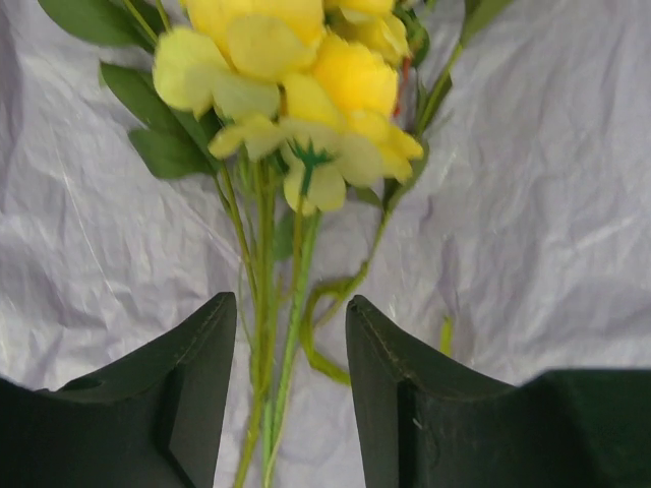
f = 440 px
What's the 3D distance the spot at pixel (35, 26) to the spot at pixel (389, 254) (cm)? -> about 20.5 cm
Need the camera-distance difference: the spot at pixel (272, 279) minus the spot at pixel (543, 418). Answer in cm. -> about 17.5 cm
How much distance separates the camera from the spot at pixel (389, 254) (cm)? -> about 24.6 cm
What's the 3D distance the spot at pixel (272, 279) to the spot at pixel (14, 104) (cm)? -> about 14.3 cm
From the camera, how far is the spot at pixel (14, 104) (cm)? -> about 19.1 cm
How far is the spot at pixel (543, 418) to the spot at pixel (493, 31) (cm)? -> about 22.0 cm
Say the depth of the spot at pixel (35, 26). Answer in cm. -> about 19.2 cm
